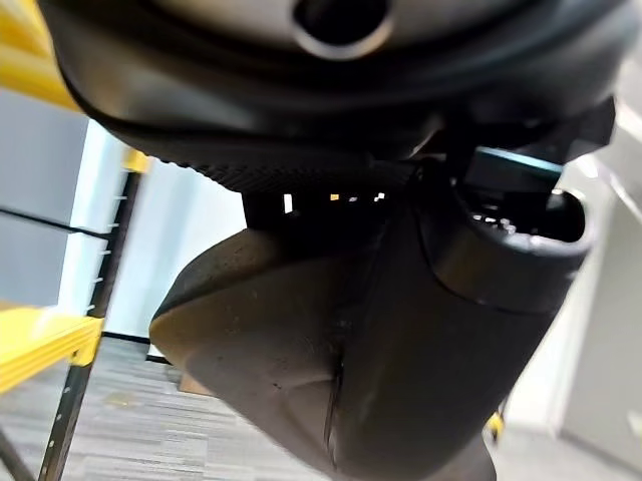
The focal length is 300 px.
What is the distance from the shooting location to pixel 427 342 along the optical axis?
0.066 metres

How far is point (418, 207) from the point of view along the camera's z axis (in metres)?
0.060

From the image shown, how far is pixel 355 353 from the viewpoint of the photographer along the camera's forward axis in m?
0.079

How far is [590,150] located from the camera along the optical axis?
56mm

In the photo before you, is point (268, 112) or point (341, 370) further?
point (341, 370)

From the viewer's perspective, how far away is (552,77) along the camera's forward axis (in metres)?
0.045

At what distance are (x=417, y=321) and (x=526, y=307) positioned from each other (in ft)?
0.067

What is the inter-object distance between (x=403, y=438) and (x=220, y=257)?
0.075 metres

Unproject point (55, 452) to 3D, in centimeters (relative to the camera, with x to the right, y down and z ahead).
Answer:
(-58.9, 42.2, 63.0)

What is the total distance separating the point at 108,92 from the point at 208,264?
5.6cm

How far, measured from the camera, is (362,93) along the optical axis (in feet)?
0.158

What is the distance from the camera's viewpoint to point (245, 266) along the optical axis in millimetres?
90

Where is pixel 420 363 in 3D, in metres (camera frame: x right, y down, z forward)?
(0.019, 0.025, 0.069)

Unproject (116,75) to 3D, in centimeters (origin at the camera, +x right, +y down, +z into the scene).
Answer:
(-3.5, -2.8, 4.9)

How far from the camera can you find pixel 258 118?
52 millimetres

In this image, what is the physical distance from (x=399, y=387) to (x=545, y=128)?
62 millimetres

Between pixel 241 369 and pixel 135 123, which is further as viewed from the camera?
pixel 241 369

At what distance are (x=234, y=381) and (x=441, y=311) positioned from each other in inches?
2.84

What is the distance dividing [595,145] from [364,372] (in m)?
0.067

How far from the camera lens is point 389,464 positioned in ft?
0.280

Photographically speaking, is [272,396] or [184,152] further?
[272,396]
